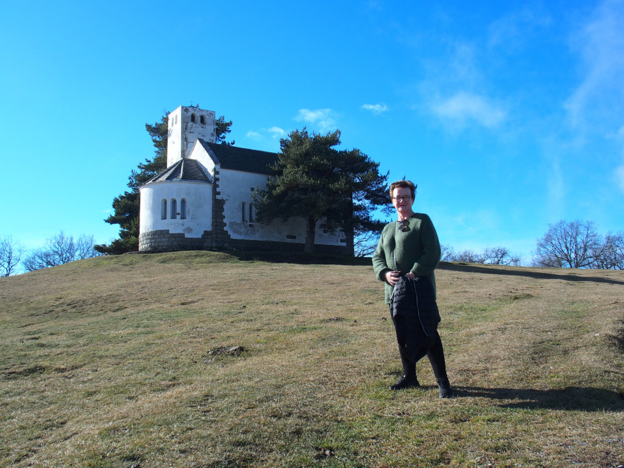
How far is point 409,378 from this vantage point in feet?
19.4

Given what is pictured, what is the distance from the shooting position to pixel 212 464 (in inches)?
161

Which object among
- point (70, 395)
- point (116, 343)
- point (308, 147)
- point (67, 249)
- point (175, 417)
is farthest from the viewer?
point (67, 249)

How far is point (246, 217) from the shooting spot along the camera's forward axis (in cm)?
3438

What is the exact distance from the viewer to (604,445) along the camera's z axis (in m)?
4.07

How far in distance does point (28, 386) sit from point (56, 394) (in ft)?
2.63

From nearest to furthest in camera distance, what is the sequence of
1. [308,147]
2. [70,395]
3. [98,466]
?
1. [98,466]
2. [70,395]
3. [308,147]

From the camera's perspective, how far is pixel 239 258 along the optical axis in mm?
29234

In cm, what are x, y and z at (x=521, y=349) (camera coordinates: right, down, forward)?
(316, 174, 732)

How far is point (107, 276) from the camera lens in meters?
23.3

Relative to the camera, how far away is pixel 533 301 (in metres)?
13.1

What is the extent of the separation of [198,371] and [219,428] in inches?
100

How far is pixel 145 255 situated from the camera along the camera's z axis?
29938mm

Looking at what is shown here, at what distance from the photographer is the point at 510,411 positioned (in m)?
5.01

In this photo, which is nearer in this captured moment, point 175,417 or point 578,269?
point 175,417

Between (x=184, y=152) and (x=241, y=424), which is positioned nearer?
(x=241, y=424)

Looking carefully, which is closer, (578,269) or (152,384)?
(152,384)

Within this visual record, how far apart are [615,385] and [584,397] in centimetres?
63

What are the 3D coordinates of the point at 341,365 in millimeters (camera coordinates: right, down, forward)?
(426, 1893, 7004)

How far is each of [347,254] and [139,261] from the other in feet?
54.0

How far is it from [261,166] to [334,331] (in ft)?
91.7

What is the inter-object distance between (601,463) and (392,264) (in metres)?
2.85

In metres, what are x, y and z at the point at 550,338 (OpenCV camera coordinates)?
(3.91, 1.71, 7.97)
